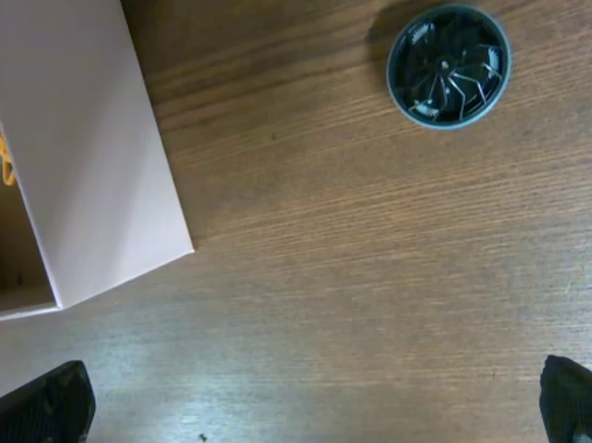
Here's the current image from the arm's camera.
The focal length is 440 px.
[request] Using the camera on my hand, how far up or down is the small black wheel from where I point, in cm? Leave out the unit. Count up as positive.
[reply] +5.6
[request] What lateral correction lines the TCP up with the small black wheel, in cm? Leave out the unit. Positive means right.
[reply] +6.1
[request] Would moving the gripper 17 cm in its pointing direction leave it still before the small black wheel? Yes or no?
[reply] no
